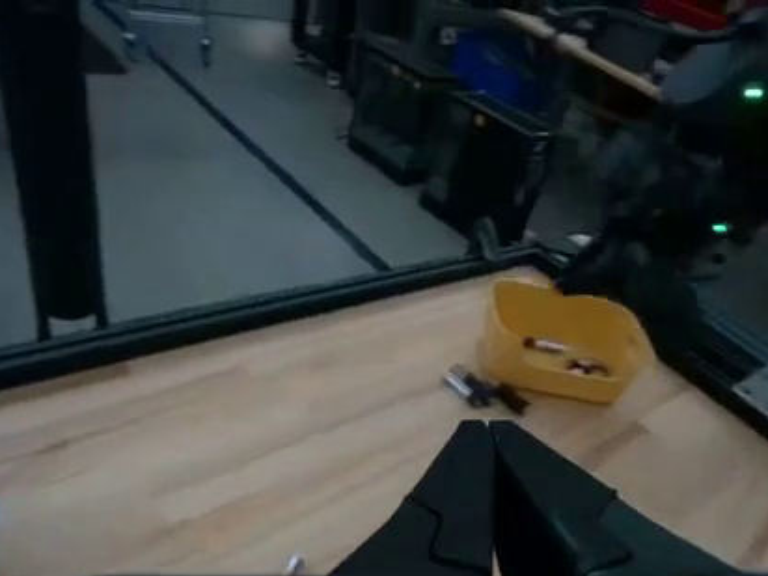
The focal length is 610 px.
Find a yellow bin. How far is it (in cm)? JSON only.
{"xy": [584, 323], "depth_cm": 61.9}
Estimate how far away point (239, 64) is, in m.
3.75
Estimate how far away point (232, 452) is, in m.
0.42
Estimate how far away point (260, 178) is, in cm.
261.6
